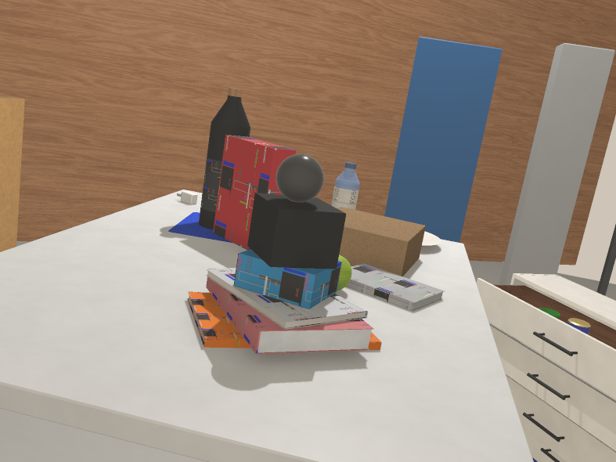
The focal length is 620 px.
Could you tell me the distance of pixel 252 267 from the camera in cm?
84.9

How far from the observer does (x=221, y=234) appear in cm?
132.7

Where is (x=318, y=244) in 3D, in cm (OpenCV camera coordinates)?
(1.5, 1.8, 83.3)

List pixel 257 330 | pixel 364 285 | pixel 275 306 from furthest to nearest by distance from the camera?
pixel 364 285 > pixel 275 306 > pixel 257 330

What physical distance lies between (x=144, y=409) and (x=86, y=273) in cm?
41.7

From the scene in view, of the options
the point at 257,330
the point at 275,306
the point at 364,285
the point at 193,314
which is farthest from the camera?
the point at 364,285

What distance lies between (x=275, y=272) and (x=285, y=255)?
3.3 centimetres

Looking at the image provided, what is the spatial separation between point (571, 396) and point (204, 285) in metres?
1.324

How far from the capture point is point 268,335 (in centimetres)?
76.0

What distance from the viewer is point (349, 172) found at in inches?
64.35

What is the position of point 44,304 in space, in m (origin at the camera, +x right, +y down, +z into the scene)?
(-0.356, 0.099, 0.832)

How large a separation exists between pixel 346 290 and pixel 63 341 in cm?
51.5

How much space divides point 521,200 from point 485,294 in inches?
20.74

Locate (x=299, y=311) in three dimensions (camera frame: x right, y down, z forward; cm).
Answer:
(-1.1, 10.5, 81.0)

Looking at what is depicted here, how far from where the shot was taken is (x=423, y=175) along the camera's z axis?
8.340 feet

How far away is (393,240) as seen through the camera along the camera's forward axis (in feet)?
4.003

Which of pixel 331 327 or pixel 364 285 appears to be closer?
pixel 331 327

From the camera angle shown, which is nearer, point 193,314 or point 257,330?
point 257,330

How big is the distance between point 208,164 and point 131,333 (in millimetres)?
642

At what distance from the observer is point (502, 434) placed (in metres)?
0.688

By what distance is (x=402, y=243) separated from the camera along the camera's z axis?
121.5 cm

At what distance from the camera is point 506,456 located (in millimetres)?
644
